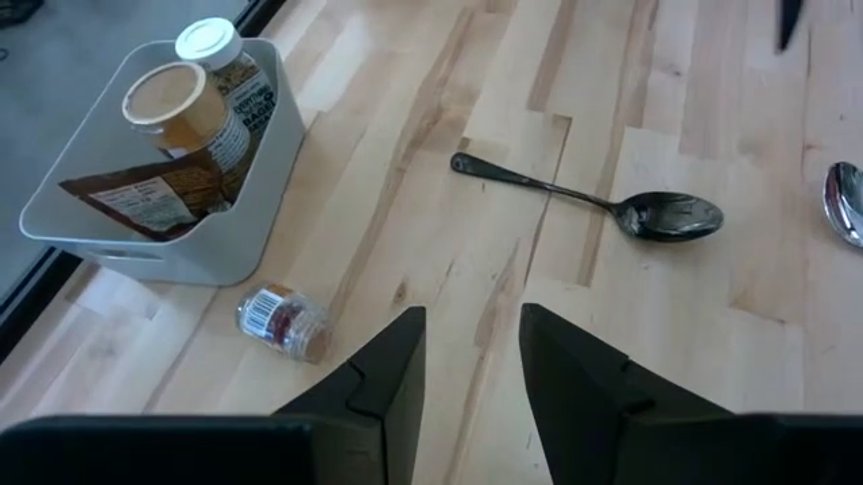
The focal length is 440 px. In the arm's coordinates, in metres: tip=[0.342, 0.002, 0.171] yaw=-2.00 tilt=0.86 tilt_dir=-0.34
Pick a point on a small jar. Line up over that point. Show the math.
Small jar: pixel (282, 319)
Spot straight below the gripper: (486, 421)
Error right in the image ≈ -0.127 m
Error up in the image ≈ 0.059 m
Image right, in the arm's axes = (cos(yaw), sin(yaw)) = (cos(-2.00), sin(-2.00)) = (-0.416, -0.909)
Image up, in the arm's axes = (-sin(yaw), cos(yaw)) = (0.909, -0.416)
Move = error right × image right + error up × image up = -0.127 × (-0.416, -0.909) + 0.059 × (0.909, -0.416) = (0.106, 0.091) m
Target = tip + move = (0.342, 0.002) + (0.106, 0.091) = (0.448, 0.093) m
Length of the move = √(0.106² + 0.091²) = 0.140 m
Lined up before moving (within 0.02 m)? 0.140 ≥ 0.02, so no
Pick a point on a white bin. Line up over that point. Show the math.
White bin: pixel (256, 202)
Spot straight below the gripper: (486, 421)
Error right in the image ≈ -0.166 m
Error up in the image ≈ 0.155 m
Image right, in the arm's axes = (cos(yaw), sin(yaw)) = (cos(-2.00), sin(-2.00)) = (-0.416, -0.909)
Image up, in the arm's axes = (-sin(yaw), cos(yaw)) = (0.909, -0.416)
Move = error right × image right + error up × image up = -0.166 × (-0.416, -0.909) + 0.155 × (0.909, -0.416) = (0.210, 0.086) m
Target = tip + move = (0.342, 0.002) + (0.210, 0.086) = (0.552, 0.088) m
Length of the move = √(0.210² + 0.086²) = 0.227 m
Lined up before moving (within 0.02 m)? 0.227 ≥ 0.02, so no
